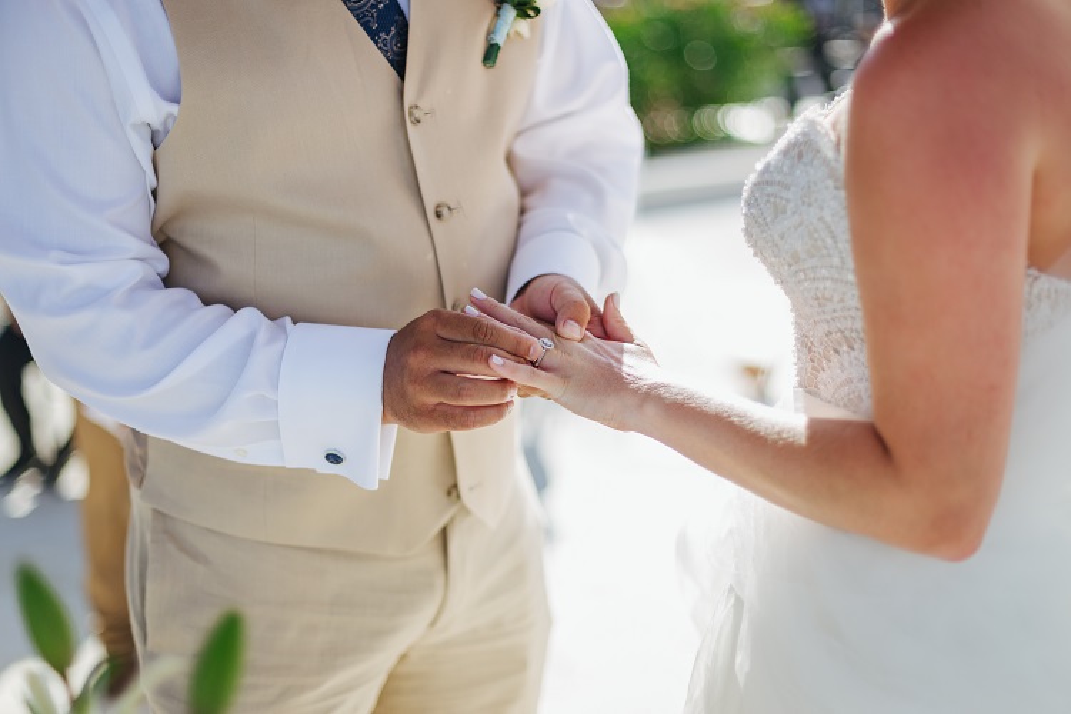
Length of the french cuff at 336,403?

12 centimeters or so.

